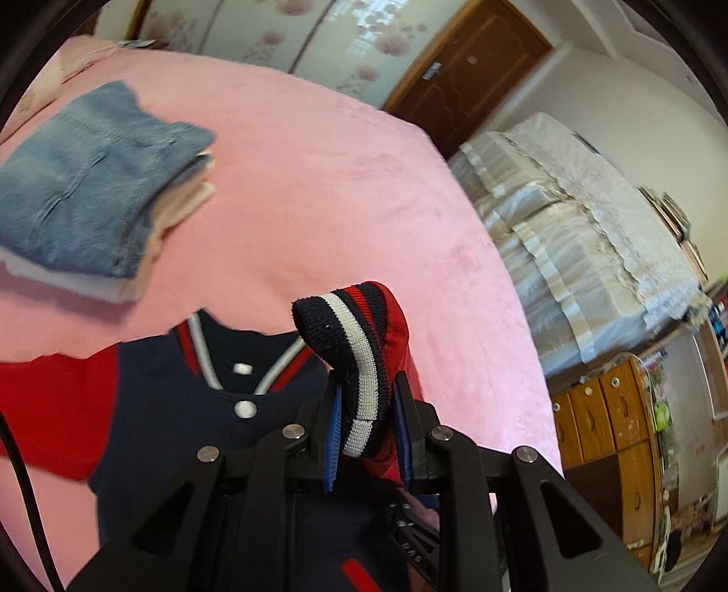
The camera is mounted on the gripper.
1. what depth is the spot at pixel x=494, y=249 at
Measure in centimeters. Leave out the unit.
75.7
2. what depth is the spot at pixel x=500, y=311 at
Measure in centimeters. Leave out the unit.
57.5
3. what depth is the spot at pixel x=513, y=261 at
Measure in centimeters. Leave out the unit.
112.9
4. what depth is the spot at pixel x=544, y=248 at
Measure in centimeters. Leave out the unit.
101.2
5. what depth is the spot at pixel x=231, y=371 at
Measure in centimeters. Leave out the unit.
25.0
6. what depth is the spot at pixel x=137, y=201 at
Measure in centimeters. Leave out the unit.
18.4
